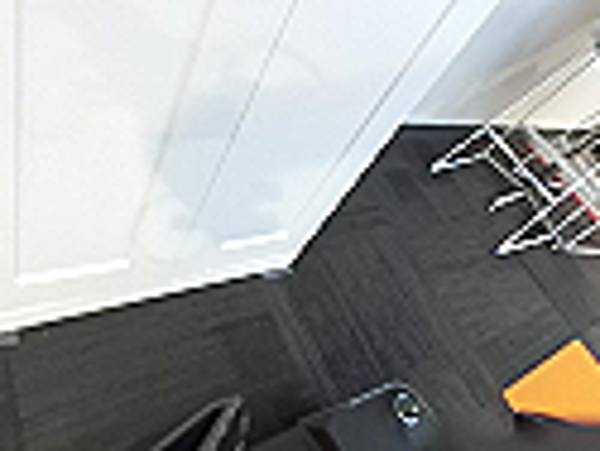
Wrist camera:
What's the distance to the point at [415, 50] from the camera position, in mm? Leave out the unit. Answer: 733
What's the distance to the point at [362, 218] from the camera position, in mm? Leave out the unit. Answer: 1547
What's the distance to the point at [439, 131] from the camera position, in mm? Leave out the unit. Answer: 2276
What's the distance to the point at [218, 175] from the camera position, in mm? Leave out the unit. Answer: 760
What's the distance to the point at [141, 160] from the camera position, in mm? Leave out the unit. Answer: 644
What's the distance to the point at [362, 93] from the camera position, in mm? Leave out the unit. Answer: 762
